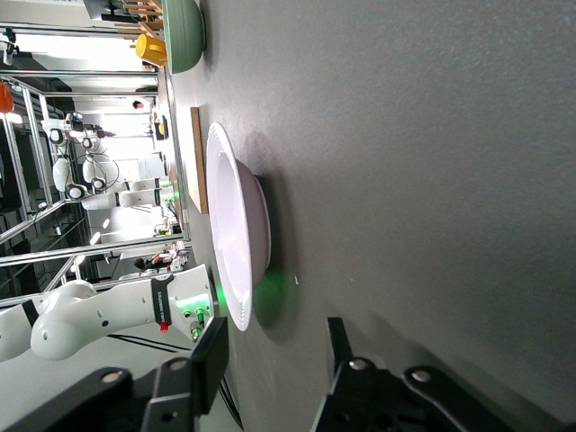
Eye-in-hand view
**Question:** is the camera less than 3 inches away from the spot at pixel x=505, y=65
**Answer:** No

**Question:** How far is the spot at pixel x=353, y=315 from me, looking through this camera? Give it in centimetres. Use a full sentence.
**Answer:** The spot at pixel x=353, y=315 lies at roughly 19.9 centimetres from the camera.

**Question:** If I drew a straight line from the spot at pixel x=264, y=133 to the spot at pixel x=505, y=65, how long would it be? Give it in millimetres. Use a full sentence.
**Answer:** The straight-line distance between the spot at pixel x=264, y=133 and the spot at pixel x=505, y=65 is 235 millimetres.

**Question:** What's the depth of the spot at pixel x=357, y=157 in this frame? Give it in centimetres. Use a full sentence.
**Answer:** The spot at pixel x=357, y=157 has a depth from the camera of 17.4 centimetres.

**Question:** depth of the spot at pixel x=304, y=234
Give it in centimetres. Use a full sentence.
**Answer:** Looking through the camera, the spot at pixel x=304, y=234 is about 25.2 centimetres away.

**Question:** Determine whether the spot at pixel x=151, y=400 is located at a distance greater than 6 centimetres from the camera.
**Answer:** Yes

